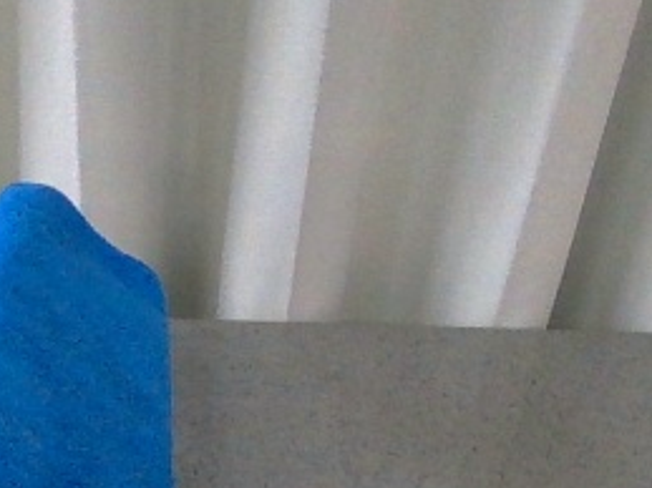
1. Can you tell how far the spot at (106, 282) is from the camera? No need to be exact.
The camera is 47 cm from the spot at (106, 282).
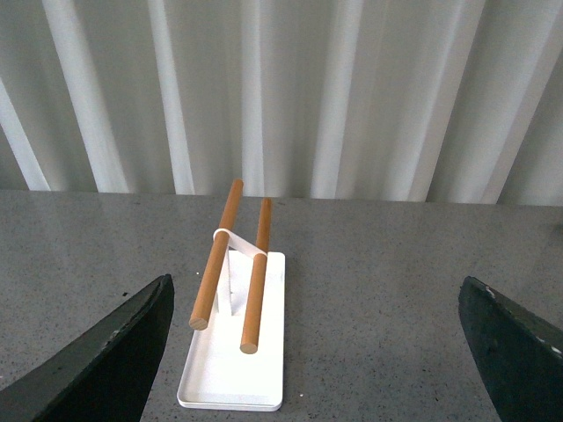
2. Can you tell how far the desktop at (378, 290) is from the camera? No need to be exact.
The camera is 49 cm from the desktop at (378, 290).
